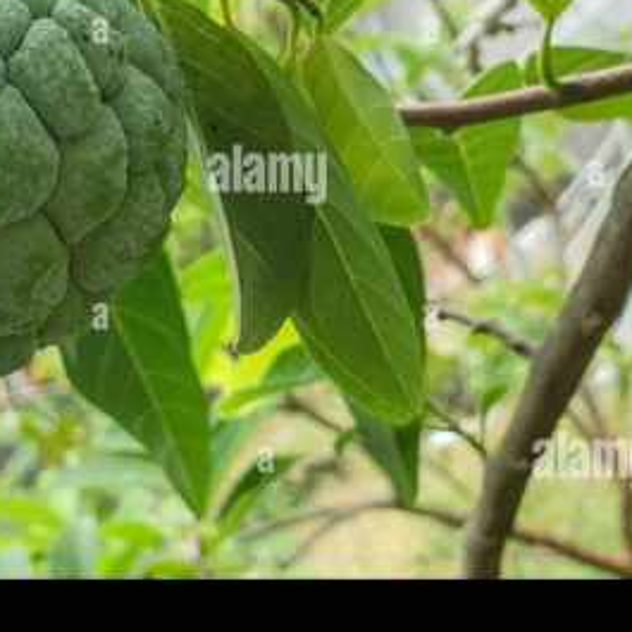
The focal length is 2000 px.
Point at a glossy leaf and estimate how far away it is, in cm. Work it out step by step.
Location: (242, 137)
Endpoints: (201, 13), (280, 325)
Size in pixels = √((280 - 201)² + (325 - 13)²) = 322 px
True size ≈ 6.3 cm
Distance = focal length · true size / size in pixels = 2000 · 6.3 / 322 = 39.1 cm
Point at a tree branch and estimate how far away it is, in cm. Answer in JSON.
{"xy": [597, 82], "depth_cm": 42.1}
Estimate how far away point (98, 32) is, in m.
0.359
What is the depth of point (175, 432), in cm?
48.7
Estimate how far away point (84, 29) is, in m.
0.358
